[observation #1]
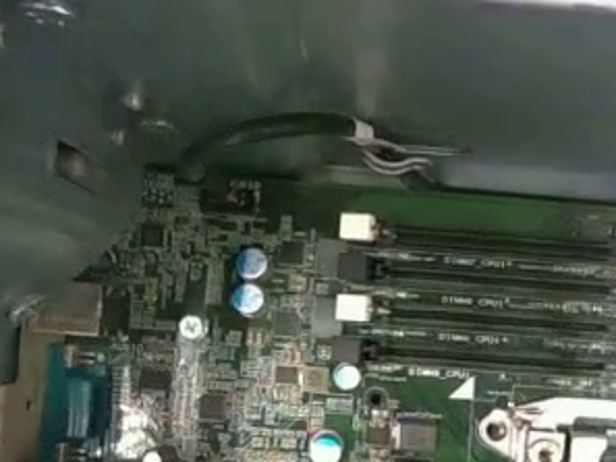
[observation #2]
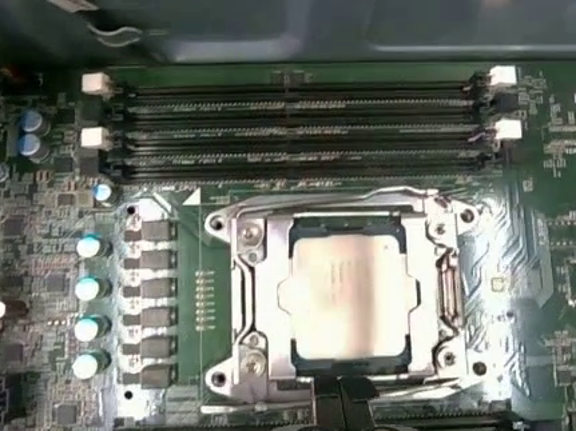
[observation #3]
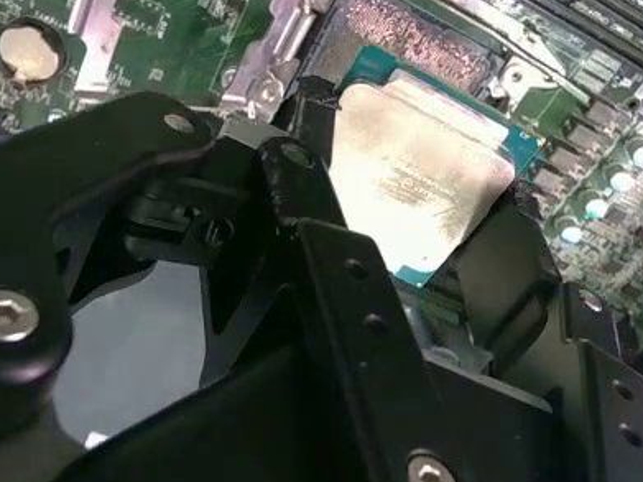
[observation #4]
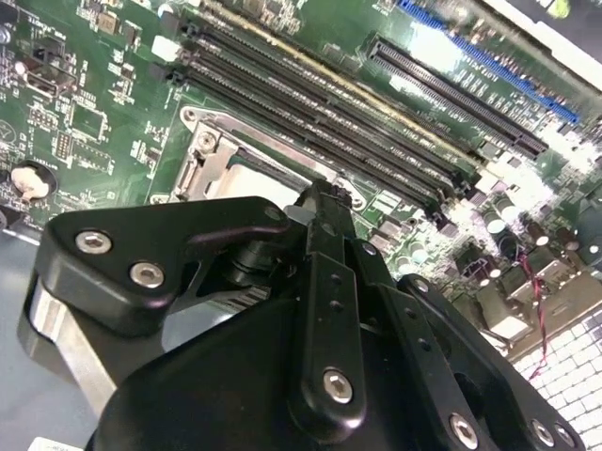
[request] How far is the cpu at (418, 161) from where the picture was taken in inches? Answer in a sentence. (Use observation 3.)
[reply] Along the camera's viewing axis, the cpu at (418, 161) is 5.5 inches out.
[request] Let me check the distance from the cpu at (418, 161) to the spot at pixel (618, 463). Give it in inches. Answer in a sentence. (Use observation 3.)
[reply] The direct distance between the cpu at (418, 161) and the spot at pixel (618, 463) works out to 3.1 inches.
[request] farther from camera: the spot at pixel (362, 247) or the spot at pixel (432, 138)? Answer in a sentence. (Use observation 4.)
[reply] Of the spot at pixel (362, 247) and the spot at pixel (432, 138), the more remote from the camera is the spot at pixel (432, 138).
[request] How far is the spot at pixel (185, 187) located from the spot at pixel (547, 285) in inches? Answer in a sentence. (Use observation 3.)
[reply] Measured in 3D, the distance from the spot at pixel (185, 187) to the spot at pixel (547, 285) is 2.7 inches.
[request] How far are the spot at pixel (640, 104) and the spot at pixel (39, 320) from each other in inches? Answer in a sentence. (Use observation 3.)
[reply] The vector from the spot at pixel (640, 104) to the spot at pixel (39, 320) has a length of 8.5 inches.
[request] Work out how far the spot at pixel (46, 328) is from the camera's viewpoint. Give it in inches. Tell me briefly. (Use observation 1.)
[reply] The spot at pixel (46, 328) sits 7.8 inches from the camera.
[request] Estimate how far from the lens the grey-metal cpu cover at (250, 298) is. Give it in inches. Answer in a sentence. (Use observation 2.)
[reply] The range from the camera to the grey-metal cpu cover at (250, 298) is 7.5 inches.
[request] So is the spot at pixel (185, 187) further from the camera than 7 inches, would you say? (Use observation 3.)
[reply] no
